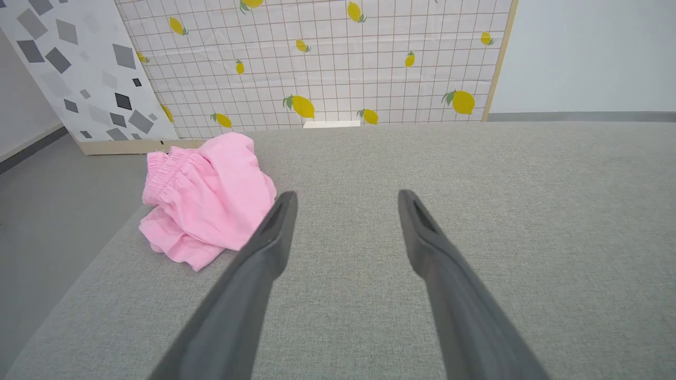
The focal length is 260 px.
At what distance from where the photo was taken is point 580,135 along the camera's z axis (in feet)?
1.317

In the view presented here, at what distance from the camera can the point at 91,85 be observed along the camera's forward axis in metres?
0.976

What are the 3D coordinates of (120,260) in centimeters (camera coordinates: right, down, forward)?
(-24.4, 9.2, 28.1)

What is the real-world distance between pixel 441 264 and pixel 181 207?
0.914 feet

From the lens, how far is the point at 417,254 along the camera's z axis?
0.085m

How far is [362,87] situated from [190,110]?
2.252 feet

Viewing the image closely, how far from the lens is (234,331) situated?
57 mm

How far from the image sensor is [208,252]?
0.851ft

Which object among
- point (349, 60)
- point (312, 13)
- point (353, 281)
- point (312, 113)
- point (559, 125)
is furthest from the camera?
point (312, 113)

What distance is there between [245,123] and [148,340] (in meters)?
0.931

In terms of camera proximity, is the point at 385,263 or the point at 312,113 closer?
the point at 385,263

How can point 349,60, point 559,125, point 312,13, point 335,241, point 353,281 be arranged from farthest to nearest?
1. point 349,60
2. point 312,13
3. point 559,125
4. point 335,241
5. point 353,281

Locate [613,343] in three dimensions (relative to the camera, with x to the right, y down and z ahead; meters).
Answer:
(0.209, 0.124, 0.177)

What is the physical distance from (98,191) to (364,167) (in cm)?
118.3

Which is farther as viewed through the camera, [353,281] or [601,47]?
[601,47]

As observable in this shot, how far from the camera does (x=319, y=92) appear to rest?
938 mm

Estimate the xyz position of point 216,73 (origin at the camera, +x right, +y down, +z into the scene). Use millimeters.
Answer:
(-432, -384, 919)

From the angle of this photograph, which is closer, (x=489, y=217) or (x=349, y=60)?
(x=489, y=217)

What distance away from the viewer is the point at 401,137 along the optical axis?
0.431 meters

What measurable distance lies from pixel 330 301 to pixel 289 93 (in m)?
0.861

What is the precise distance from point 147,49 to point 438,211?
1.099 meters

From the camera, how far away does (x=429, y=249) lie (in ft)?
0.256

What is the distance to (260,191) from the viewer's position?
28.3 cm
